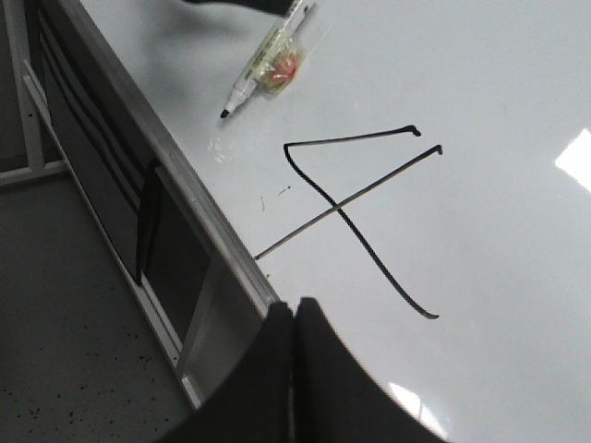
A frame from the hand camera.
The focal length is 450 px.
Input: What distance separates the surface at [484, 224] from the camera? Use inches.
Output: The surface at [484, 224] sits about 11.7 in away.
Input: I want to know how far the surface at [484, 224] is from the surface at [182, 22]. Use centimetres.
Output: ~31.7 cm
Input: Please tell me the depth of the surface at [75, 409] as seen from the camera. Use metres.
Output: About 1.034 m from the camera.
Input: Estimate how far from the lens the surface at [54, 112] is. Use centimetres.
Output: 81.7 cm from the camera.
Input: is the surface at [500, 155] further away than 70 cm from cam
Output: no
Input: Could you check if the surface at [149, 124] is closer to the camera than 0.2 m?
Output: no
